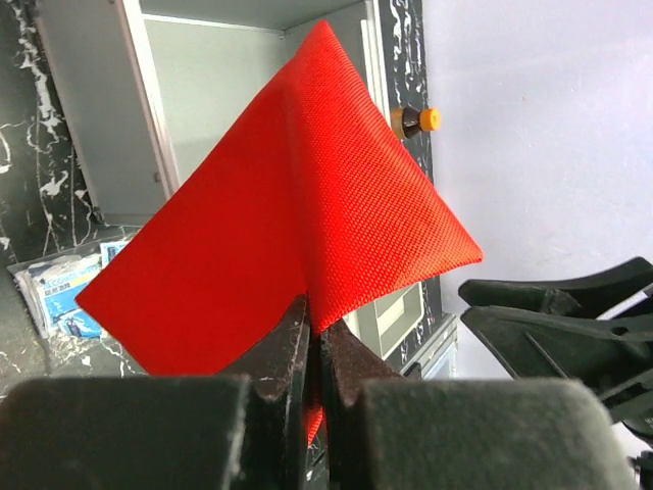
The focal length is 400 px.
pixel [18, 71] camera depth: 10.2 inches
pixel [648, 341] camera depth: 8.4 inches
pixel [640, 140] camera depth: 24.1 inches
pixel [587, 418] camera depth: 1.3 inches
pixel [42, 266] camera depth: 10.7 inches
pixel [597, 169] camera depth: 25.8 inches
